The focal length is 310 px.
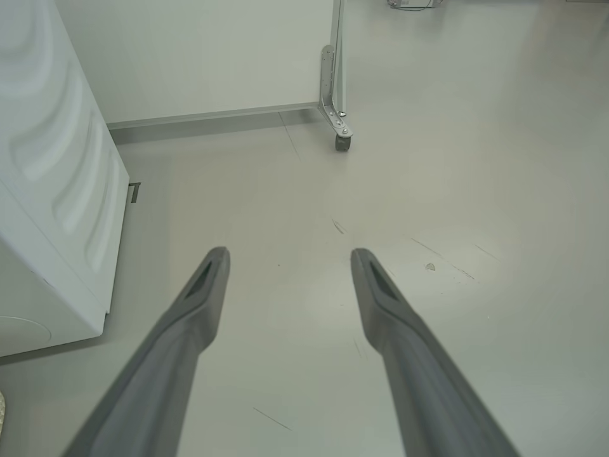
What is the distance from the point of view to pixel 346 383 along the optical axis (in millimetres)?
444

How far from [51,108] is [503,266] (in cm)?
82.0

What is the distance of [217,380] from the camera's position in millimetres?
434

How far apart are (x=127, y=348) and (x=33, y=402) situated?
0.142m

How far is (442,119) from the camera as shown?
3.549ft

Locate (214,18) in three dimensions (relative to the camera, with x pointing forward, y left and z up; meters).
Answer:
(0.735, 0.212, 0.491)

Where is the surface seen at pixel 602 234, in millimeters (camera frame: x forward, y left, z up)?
(708, -648, -14)

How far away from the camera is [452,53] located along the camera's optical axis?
61.52 inches

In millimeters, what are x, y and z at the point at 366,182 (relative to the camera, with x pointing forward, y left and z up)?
(807, -151, 115)

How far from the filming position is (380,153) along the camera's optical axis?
913 millimetres

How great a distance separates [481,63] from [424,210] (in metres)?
1.137

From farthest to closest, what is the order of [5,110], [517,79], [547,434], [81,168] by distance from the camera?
[517,79] > [81,168] > [547,434] > [5,110]

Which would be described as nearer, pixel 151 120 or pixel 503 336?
pixel 503 336

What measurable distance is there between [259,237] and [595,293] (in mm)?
647

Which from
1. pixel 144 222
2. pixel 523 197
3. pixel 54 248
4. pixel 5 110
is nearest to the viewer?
pixel 5 110

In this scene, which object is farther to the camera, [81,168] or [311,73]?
[311,73]

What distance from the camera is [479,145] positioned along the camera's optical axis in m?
0.963

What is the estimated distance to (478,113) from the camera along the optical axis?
1123 millimetres

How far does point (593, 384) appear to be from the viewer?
46.2cm

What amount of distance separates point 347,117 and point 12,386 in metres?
1.093

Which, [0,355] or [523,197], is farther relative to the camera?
[523,197]

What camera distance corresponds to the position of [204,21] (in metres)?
0.732

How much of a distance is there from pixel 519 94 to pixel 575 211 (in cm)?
69.4
